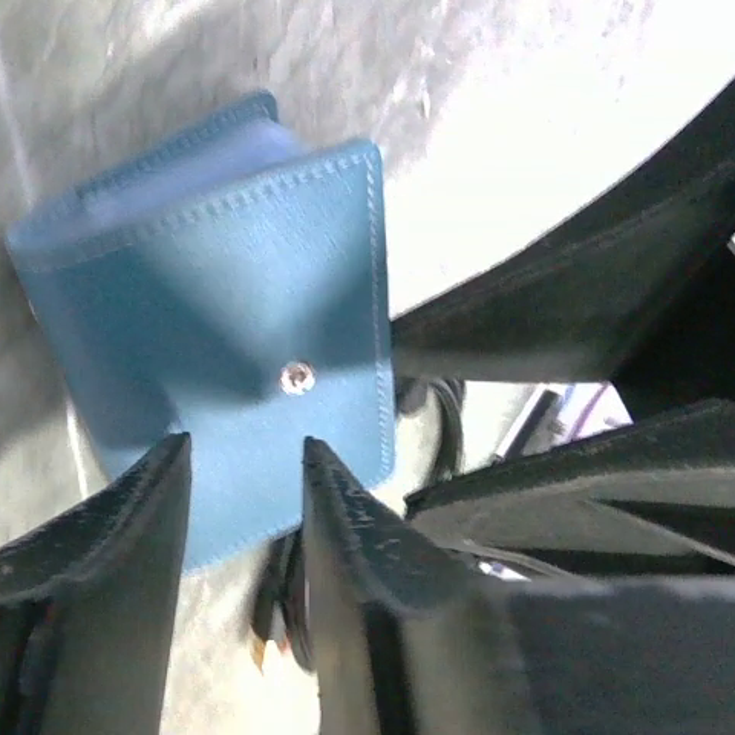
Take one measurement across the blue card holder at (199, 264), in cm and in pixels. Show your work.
True size ≈ 7.4 cm
Edges: (76, 405), (384, 258)
Size in the image = √((384 - 76)² + (405 - 258)²) = 341 px
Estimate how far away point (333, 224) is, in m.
0.14
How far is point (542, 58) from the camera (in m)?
0.29
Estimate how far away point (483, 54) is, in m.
0.25
